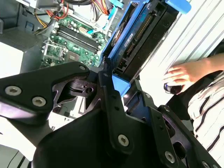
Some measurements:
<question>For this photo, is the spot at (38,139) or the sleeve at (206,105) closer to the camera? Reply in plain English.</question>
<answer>In the depth comparison of the spot at (38,139) and the sleeve at (206,105), the closer one is the spot at (38,139).</answer>
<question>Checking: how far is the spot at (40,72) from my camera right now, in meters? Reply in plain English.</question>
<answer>Seen from the camera, the spot at (40,72) lies at a depth of 0.083 m.</answer>
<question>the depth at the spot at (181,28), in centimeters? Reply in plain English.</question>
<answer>From where the picture was taken, the spot at (181,28) is about 45.5 cm away.</answer>
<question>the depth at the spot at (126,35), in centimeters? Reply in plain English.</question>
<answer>From the viewpoint of this photo, the spot at (126,35) is 13.8 cm away.</answer>
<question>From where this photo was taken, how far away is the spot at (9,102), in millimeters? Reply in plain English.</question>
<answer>The spot at (9,102) lies at roughly 59 mm from the camera.</answer>
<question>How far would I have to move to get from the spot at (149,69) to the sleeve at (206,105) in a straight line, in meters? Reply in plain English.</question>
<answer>Measured point to point, the spot at (149,69) and the sleeve at (206,105) are 0.325 m apart.</answer>
